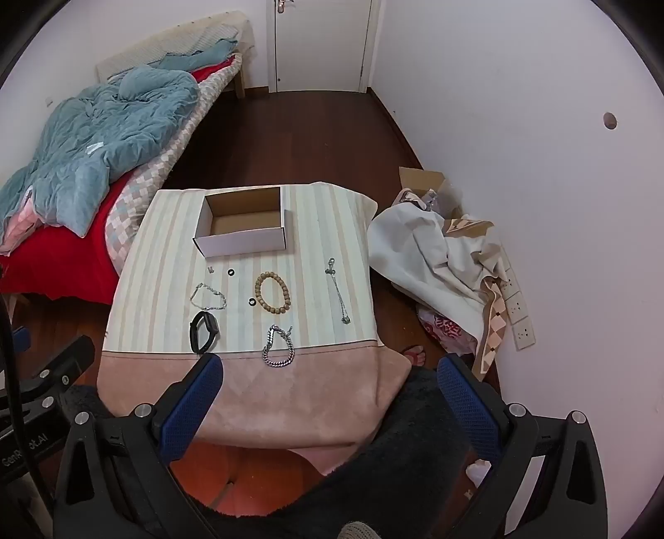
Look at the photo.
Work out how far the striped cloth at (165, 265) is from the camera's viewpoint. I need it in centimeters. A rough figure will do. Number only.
49
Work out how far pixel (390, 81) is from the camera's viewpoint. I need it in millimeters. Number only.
1500
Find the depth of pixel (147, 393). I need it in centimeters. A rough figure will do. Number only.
36
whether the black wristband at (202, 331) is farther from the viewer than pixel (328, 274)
No.
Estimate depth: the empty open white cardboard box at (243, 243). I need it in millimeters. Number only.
485
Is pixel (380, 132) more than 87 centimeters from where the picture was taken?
Yes.
